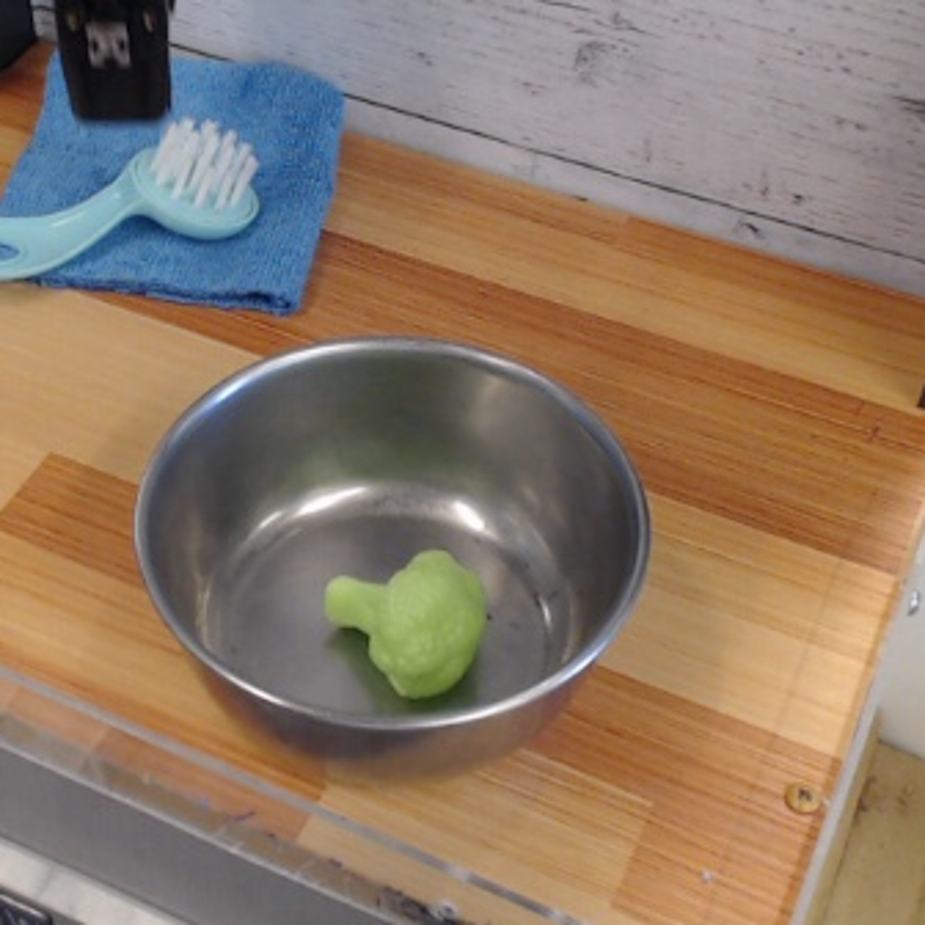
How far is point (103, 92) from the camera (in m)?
0.462
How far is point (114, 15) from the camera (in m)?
0.426
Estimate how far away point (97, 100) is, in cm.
46.4
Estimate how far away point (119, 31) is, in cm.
42.6
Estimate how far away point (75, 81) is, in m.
0.450
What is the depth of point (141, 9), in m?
0.431
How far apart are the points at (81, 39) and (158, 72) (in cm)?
2.3
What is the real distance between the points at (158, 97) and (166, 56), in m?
0.015
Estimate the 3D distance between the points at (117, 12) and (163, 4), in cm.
1.3
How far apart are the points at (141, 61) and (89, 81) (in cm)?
1.6
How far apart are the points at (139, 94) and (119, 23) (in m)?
0.040
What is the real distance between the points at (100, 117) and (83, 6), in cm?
4.4
